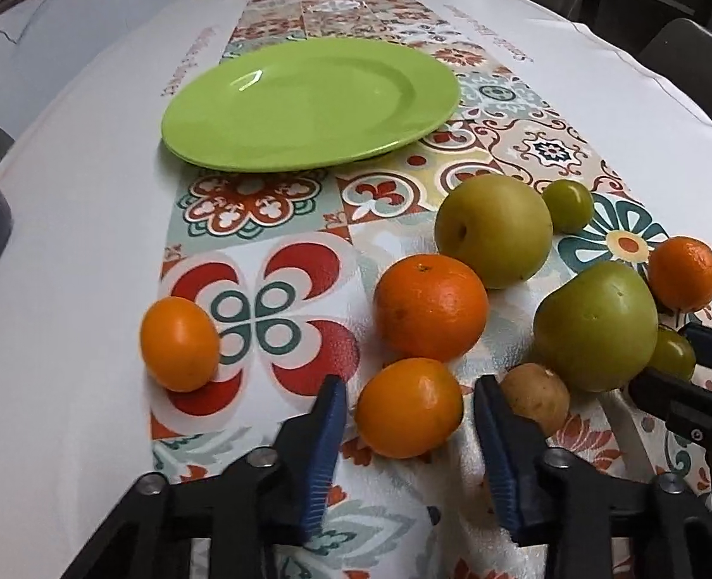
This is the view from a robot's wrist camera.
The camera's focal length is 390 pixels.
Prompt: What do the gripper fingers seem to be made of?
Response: Black plastic or rubber

Prompt: Say the depth of the point at 565,277.
Response: Roughly 16.8 cm

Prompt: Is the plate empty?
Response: Yes, there is nothing on the plate.

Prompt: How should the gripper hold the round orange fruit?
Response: Gently, around its sides, without squeezing hard

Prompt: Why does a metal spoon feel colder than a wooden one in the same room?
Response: Metal conducts heat away from your hand faster than wood does.

